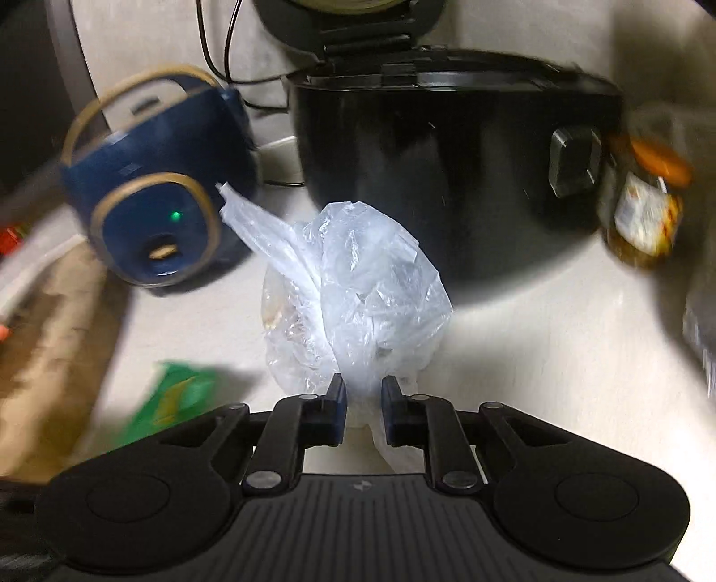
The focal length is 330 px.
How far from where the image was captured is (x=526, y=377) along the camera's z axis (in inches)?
8.05

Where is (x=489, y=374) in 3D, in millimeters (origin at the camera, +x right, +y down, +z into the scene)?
(87, 50, 212)

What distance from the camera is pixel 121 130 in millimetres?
193

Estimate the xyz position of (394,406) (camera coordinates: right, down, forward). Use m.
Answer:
(0.009, 0.030, 0.094)

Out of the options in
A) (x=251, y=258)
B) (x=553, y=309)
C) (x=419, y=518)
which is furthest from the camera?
(x=251, y=258)

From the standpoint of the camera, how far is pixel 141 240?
242 millimetres

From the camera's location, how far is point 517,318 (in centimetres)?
24.0

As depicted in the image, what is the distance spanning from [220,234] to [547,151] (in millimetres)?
270

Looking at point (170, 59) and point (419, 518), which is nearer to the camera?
point (419, 518)

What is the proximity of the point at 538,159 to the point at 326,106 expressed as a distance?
13.5 cm

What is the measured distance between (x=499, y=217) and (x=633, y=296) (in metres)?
0.179

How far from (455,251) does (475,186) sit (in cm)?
4.8

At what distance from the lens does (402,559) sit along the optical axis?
0.121 ft

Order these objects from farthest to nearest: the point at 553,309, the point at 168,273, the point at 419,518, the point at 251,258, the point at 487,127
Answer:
the point at 251,258 → the point at 168,273 → the point at 553,309 → the point at 487,127 → the point at 419,518

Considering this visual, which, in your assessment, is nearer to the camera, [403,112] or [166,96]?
[403,112]

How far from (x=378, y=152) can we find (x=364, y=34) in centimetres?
27.7

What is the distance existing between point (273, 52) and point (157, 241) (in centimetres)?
32.2

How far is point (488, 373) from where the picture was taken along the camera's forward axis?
0.699ft

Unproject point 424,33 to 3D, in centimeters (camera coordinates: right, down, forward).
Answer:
(8.2, -35.7, 33.2)

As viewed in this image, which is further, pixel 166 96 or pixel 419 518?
pixel 166 96

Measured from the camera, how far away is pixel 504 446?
6.6cm

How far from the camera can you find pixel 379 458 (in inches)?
7.29

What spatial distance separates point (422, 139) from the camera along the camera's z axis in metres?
0.160
